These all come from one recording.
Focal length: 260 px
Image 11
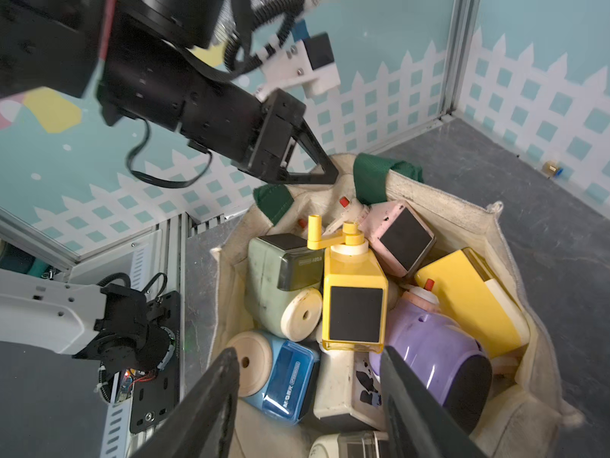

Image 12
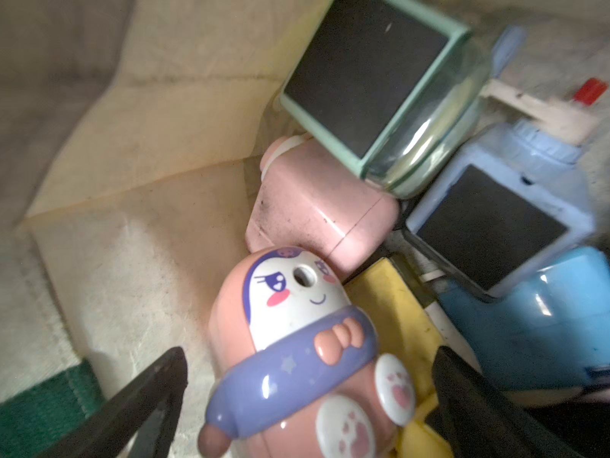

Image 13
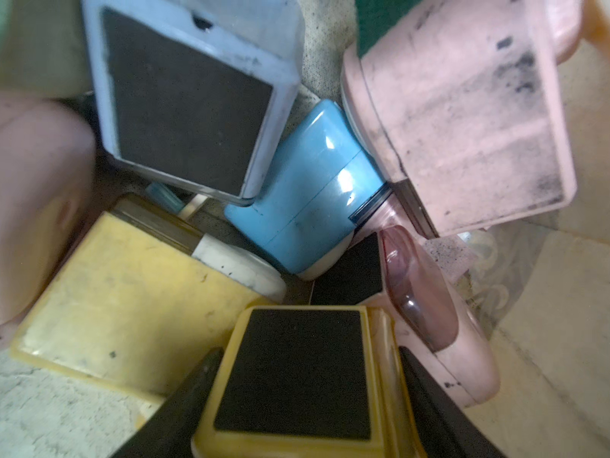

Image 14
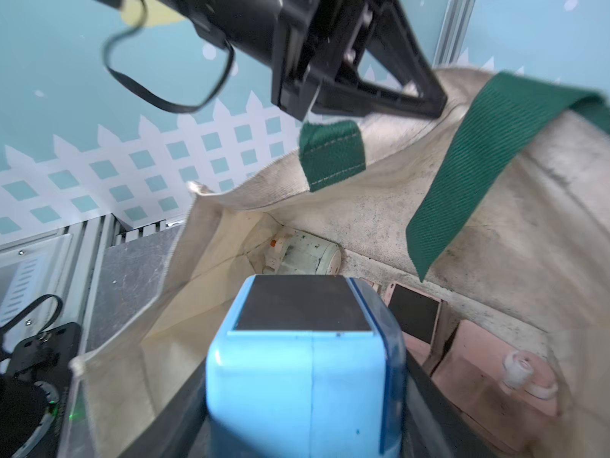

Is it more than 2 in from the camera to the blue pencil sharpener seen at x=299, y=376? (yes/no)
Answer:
Yes
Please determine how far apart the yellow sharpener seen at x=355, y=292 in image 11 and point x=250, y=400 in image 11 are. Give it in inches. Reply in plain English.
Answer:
Straight line: 5.1 in.
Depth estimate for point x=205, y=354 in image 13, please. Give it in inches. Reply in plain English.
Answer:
Estimated at 3.8 in.
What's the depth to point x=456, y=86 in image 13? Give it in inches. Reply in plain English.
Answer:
It's roughly 3.2 in from the lens.
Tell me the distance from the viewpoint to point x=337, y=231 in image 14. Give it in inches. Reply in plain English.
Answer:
I'd say 12.5 in.
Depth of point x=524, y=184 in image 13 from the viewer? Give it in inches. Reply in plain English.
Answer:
It's roughly 3.7 in from the lens.
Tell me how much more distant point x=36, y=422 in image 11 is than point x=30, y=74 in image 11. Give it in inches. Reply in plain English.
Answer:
About 11.3 in further away.
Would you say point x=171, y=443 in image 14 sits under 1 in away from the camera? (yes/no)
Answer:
No
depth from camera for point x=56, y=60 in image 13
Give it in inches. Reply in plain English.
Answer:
It's about 2.7 in away.
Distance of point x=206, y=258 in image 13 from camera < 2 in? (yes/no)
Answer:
No
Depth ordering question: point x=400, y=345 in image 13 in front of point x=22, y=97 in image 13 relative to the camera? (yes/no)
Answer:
No
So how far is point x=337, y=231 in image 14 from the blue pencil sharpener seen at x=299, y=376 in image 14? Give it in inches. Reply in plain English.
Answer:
roughly 10.0 in
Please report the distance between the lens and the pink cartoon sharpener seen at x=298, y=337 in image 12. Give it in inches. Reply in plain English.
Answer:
It's roughly 3.3 in from the lens.
